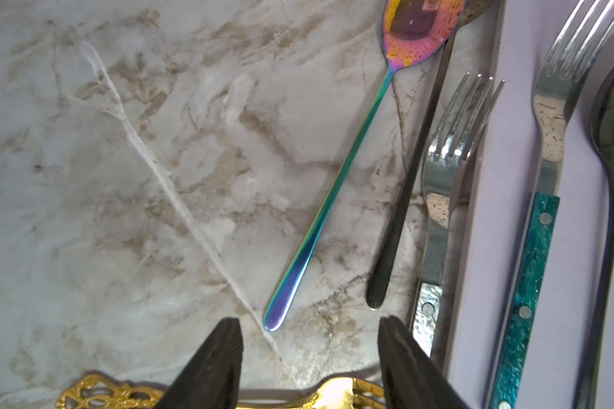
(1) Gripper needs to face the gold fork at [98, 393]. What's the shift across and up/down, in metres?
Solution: 0.118 meters left and 0.080 meters down
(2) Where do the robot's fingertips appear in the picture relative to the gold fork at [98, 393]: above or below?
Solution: above
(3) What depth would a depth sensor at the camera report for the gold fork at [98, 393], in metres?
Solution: 0.150 meters
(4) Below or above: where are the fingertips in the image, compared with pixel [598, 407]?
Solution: above
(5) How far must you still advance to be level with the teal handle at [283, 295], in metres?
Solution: 0.046 meters
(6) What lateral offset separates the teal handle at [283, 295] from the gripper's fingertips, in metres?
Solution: 0.016 meters left
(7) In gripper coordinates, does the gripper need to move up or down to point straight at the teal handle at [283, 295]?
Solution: down
